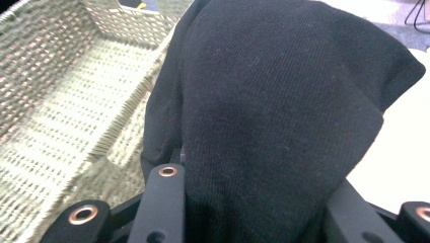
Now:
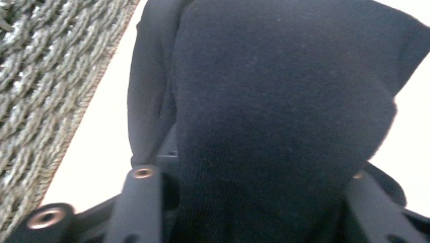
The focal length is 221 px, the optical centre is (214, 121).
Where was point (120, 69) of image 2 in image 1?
hidden
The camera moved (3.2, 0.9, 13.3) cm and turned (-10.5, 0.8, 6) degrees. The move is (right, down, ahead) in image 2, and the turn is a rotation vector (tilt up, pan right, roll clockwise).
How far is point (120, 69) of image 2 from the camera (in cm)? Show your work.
Match in image 1: hidden, so can't triangulate
Depth by eye ≈ 17.0 cm
